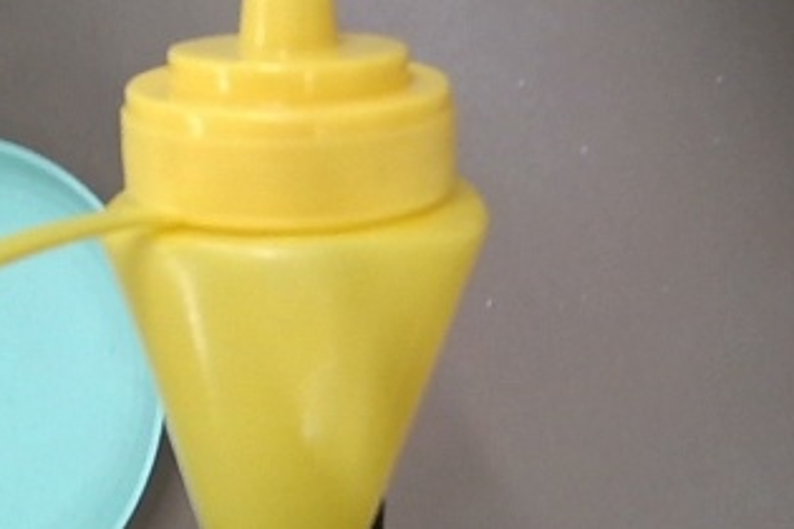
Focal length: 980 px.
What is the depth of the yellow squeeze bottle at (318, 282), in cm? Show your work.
Actual size ≈ 4.2 cm
Endpoints: (143, 330), (479, 239)
Size in pixels = √((479 − 143)² + (330 − 239)²) = 348 px
Distance from the camera = focal length × actual size ÷ size in pixels = 980 × 4.2 ÷ 348 = 11.8 cm
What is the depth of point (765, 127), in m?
0.384
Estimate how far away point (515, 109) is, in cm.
39.7
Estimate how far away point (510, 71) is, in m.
0.399
